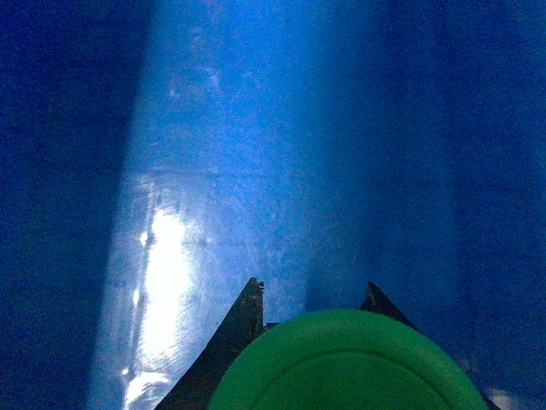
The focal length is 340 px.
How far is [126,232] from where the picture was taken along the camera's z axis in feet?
0.544

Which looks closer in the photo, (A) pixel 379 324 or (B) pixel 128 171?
(A) pixel 379 324

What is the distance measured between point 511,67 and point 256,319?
207 mm

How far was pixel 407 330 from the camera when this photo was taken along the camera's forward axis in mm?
63

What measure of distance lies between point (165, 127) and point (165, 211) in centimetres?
4.4

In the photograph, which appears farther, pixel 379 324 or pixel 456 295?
pixel 456 295

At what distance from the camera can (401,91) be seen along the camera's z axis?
0.613ft

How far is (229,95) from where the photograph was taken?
0.598ft

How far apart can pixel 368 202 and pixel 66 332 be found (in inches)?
6.17

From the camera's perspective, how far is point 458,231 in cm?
17.0

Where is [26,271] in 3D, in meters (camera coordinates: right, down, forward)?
(-0.119, 0.028, 0.160)

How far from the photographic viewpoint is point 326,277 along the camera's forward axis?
0.532 ft

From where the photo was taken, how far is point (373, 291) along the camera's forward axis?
97mm

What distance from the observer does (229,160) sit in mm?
176

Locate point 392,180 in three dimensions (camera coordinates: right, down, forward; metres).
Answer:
(0.058, -0.016, 0.175)

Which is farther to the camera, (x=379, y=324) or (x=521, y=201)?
(x=521, y=201)

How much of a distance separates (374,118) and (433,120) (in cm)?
3.3

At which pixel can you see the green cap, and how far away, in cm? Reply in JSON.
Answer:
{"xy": [345, 362], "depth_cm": 5.9}
